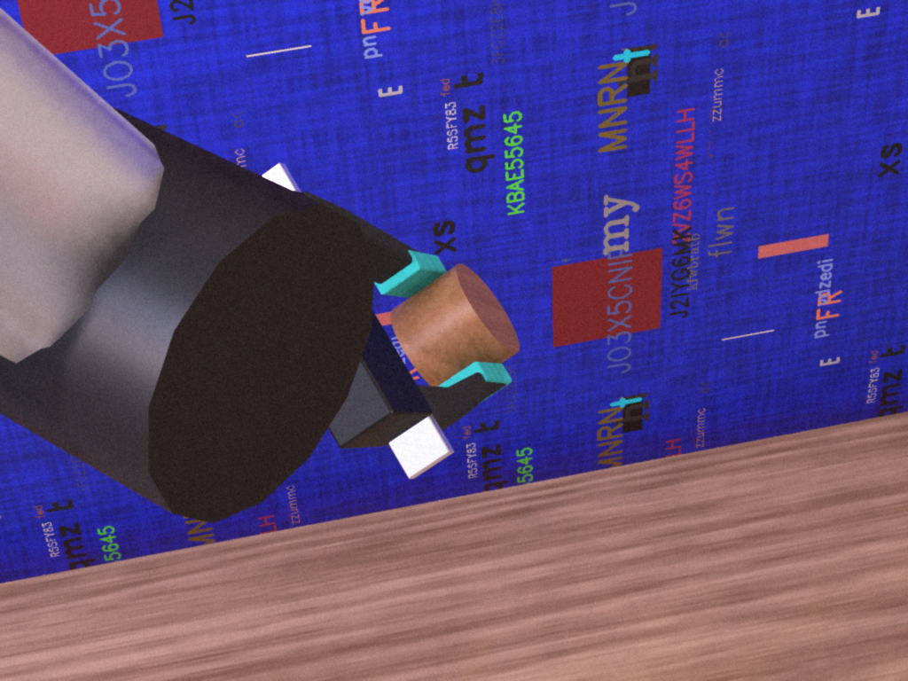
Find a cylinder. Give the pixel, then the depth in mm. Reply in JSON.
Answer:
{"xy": [453, 326], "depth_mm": 880}

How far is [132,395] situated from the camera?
559 millimetres

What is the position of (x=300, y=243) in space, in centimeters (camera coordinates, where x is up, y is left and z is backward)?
(2.8, 4.4, -58.5)

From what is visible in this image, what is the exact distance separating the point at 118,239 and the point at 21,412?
0.237 feet

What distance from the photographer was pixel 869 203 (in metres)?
1.188

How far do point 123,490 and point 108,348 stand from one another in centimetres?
66.9

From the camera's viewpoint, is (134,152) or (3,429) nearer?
(134,152)

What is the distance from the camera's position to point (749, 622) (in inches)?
45.94

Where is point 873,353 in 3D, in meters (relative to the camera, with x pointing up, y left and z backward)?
(-0.008, -0.262, -1.275)

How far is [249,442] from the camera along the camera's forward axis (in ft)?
1.986

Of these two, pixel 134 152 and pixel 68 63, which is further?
pixel 68 63

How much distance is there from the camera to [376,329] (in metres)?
0.766

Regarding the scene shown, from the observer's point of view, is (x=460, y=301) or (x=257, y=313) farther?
(x=460, y=301)

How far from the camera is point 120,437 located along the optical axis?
1.870ft

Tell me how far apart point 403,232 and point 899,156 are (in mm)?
288

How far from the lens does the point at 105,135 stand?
564 millimetres

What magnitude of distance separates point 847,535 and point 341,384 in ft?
2.106

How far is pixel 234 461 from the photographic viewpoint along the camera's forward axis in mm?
603
